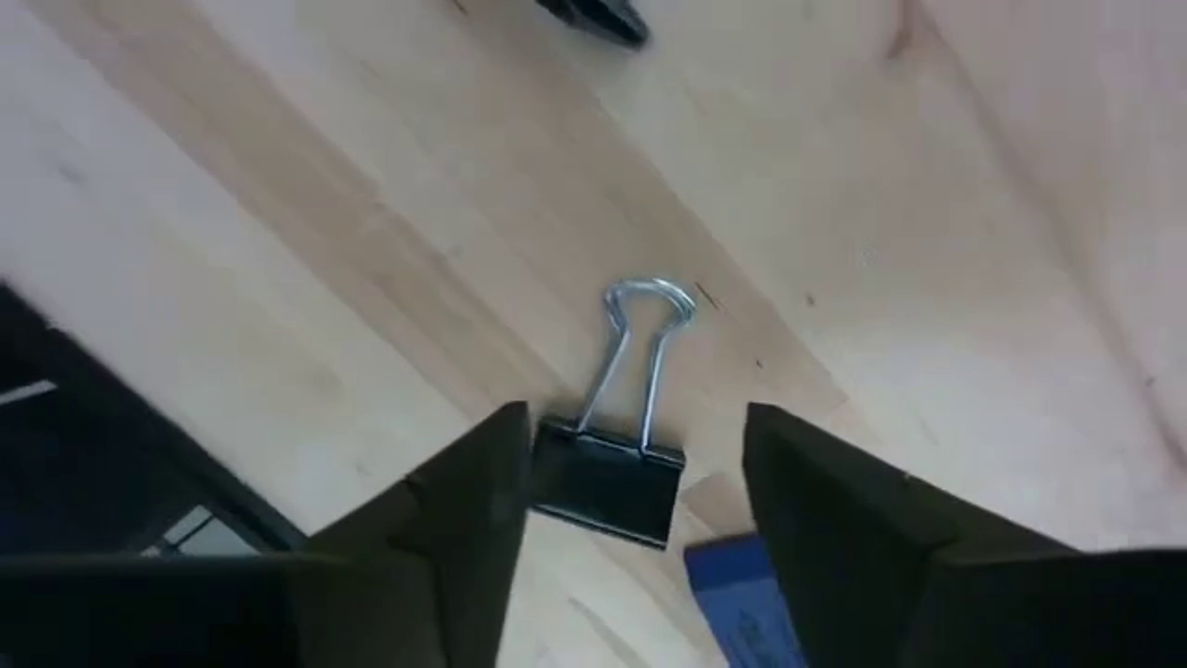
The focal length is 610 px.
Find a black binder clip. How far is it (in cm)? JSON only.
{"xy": [607, 481], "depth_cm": 12.7}
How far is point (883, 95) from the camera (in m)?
0.093
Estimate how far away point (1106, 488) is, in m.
0.114
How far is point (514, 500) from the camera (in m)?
0.090
